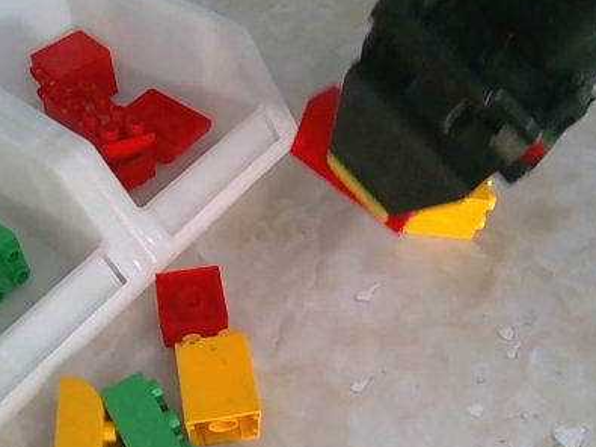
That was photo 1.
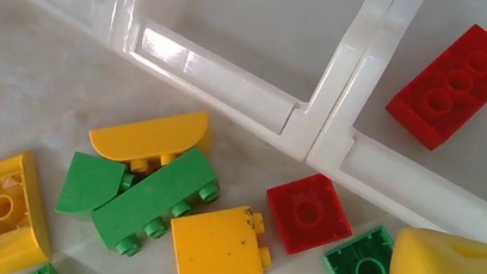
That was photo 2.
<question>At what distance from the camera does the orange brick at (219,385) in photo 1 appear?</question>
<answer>Around 251 mm.</answer>
